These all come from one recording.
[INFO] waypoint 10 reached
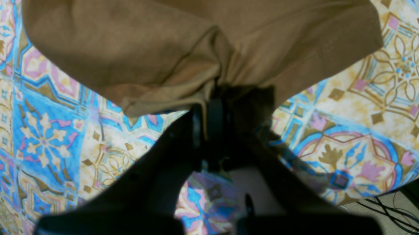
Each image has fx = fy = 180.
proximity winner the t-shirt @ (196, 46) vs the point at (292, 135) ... The t-shirt @ (196, 46)
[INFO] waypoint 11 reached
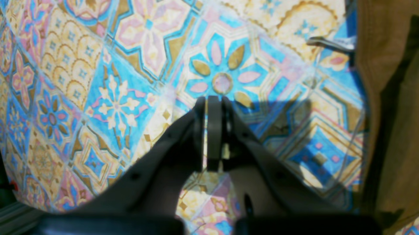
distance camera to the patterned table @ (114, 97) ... 19.1 cm
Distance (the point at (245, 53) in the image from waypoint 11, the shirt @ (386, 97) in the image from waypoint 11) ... 9.1 cm
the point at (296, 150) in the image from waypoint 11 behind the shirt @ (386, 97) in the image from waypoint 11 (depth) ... 2.7 cm
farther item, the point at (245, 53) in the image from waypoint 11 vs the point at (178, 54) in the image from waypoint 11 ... The point at (178, 54) in the image from waypoint 11
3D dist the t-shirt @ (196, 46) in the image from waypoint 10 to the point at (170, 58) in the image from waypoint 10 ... 2.0 cm
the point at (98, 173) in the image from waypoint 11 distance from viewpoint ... 22.4 cm
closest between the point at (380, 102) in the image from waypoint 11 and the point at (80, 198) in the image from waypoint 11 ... The point at (380, 102) in the image from waypoint 11
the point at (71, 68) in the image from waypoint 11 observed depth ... 20.8 cm
